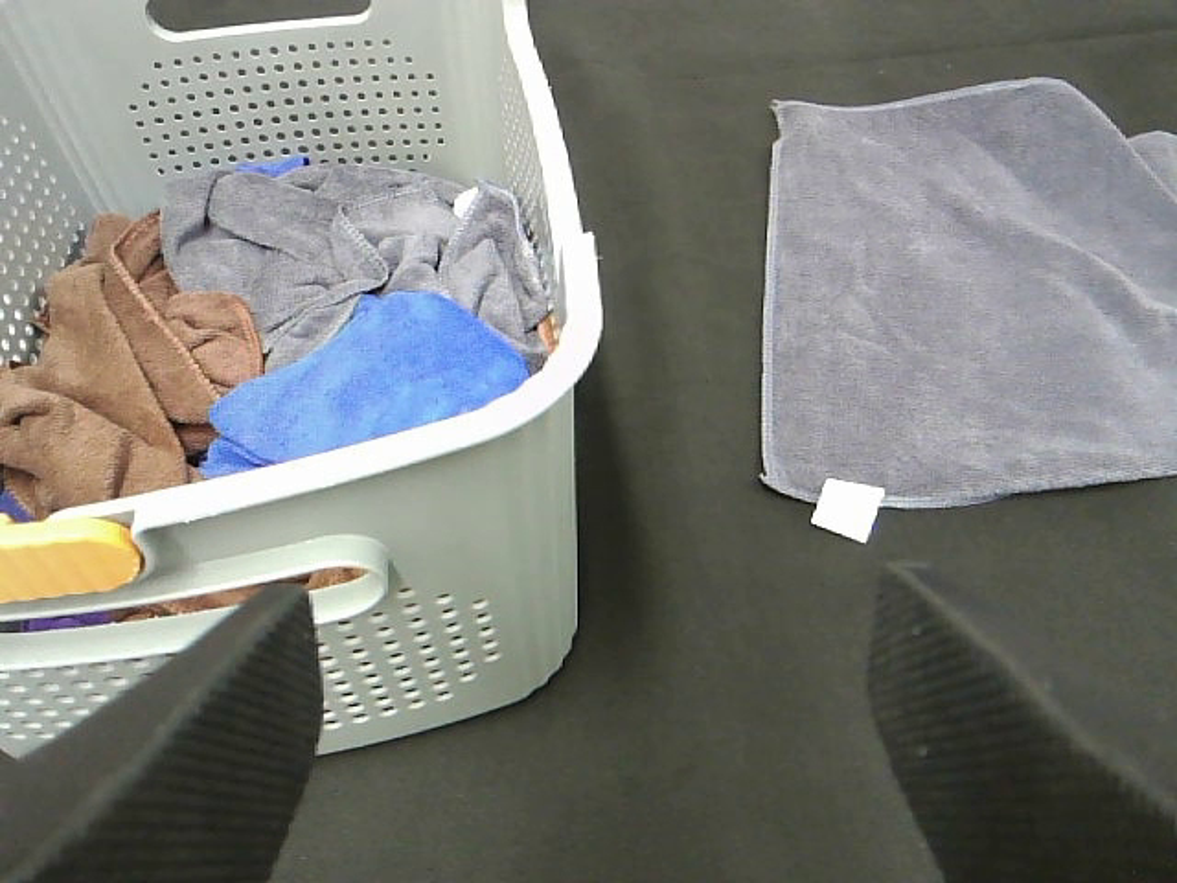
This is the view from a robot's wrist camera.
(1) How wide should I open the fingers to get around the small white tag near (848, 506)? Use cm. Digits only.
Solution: 2.6
